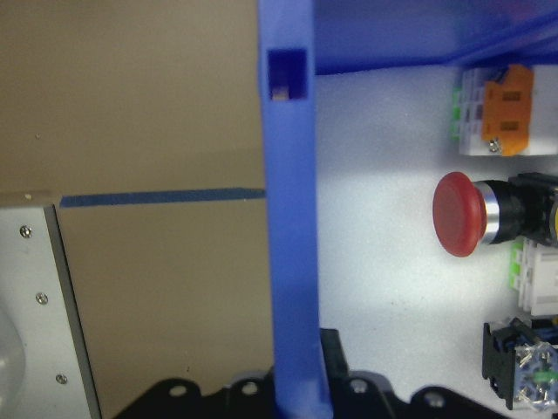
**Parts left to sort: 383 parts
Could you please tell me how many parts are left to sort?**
There are 383 parts left to sort.

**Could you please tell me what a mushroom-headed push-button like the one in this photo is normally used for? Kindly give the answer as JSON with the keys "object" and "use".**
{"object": "mushroom-headed push-button", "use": "stopping a machine quickly, usually in an emergency"}

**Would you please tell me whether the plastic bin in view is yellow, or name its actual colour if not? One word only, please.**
Blue

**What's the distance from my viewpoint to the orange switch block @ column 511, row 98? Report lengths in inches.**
That's 9.1 inches.

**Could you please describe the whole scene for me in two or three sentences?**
The photo looks down on a blue plastic bin whose rim runs down the middle of the view, next to a brown surface with a strip of dark blue tape. Inside the bin, on a pale base, are several electrical-looking parts, including a red push-button and a block with an orange section. Part of a metal plate with screws is at the left, and black gripper parts show along the bottom edge.

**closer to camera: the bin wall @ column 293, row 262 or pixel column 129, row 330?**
Looks like the bin wall @ column 293, row 262.

